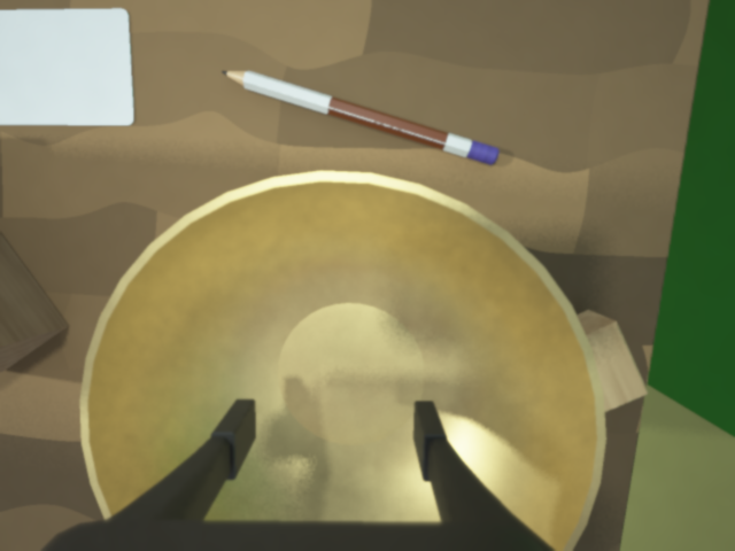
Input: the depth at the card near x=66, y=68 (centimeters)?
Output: The camera is 20 cm from the card near x=66, y=68.
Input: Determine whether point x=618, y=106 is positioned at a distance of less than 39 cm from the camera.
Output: Yes.
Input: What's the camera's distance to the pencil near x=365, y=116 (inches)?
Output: Somewhere near 7 in.
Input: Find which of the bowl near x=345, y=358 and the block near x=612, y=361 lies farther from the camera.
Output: The bowl is further.
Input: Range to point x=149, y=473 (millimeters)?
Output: It's about 169 mm away.
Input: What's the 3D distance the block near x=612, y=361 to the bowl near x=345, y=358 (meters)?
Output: 0.12 m or so.
